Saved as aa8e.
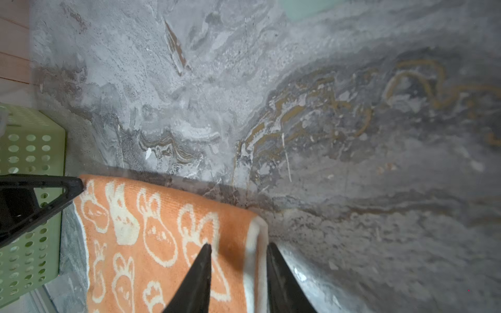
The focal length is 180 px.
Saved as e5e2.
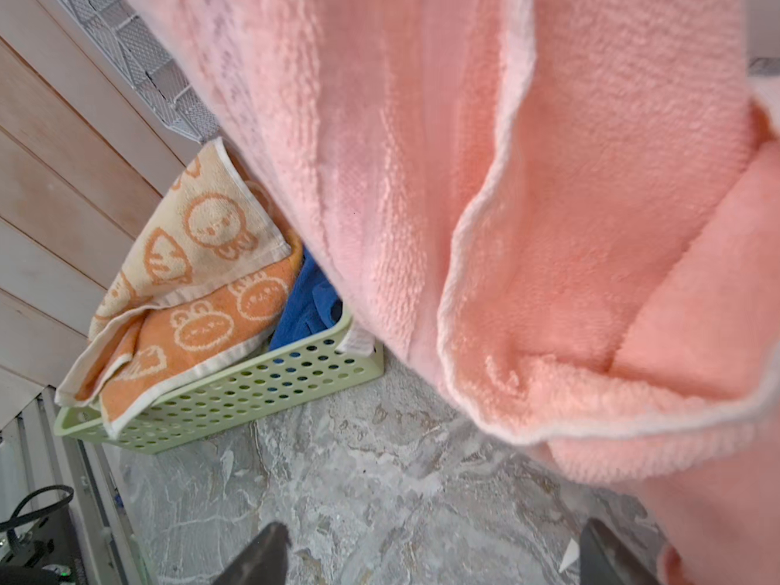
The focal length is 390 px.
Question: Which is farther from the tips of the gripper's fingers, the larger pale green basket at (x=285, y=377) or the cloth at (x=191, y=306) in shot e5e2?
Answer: The cloth.

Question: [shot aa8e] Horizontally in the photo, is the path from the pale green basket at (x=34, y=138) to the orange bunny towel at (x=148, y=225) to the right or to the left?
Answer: Right.

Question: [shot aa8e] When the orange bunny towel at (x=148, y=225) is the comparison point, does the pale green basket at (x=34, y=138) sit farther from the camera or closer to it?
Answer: Farther.

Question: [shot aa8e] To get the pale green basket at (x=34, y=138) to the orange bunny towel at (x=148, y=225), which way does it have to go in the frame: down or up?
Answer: Down.

